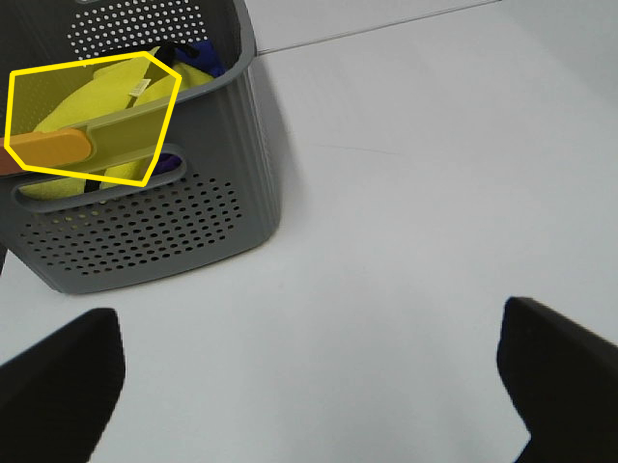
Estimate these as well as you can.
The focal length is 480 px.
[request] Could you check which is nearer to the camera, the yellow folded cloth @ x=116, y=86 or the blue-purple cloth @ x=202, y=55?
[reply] the yellow folded cloth
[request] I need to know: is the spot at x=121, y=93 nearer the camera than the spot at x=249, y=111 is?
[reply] no
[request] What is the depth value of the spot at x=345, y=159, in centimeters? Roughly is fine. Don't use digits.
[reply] fifty-one centimetres
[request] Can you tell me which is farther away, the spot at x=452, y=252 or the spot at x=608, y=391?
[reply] the spot at x=452, y=252
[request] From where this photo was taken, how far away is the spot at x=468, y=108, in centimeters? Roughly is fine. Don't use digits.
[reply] fifty-four centimetres
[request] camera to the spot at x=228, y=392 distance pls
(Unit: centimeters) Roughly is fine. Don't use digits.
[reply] thirty-six centimetres
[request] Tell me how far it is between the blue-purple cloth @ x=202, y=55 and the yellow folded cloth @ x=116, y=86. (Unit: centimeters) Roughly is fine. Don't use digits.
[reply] twelve centimetres
